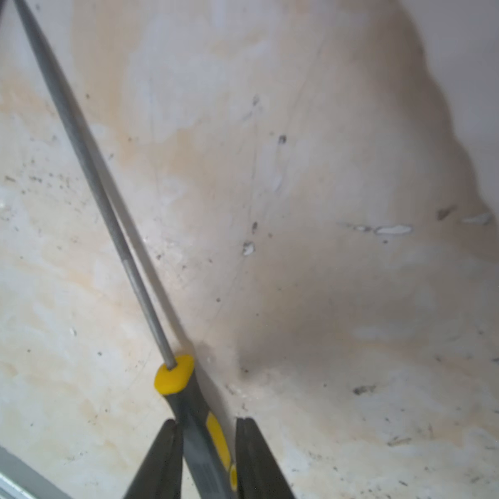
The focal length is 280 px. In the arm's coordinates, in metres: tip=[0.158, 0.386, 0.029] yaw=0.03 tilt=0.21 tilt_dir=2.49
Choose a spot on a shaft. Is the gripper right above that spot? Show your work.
Shaft: pixel (64, 101)
Spot straight below the gripper: (218, 387)
Gap right in the picture ≈ -0.047 m
Gap up in the picture ≈ 0.093 m
Picture right, in the arm's axes = (cos(yaw), sin(yaw)) = (cos(0.03), sin(0.03)) = (1.000, 0.030)
Picture up, in the arm's axes = (-sin(yaw), cos(yaw)) = (-0.030, 1.000)
Move = gap right × picture right + gap up × picture up = -0.047 × (1.000, 0.030) + 0.093 × (-0.030, 1.000) = (-0.050, 0.092) m
Goal = tip + move = (0.158, 0.386) + (-0.050, 0.092) = (0.108, 0.478) m
Distance to move = √((-0.050)² + 0.092²) = 0.105 m
Lined up (within 0.02 m)? 0.105 ≥ 0.02, so no
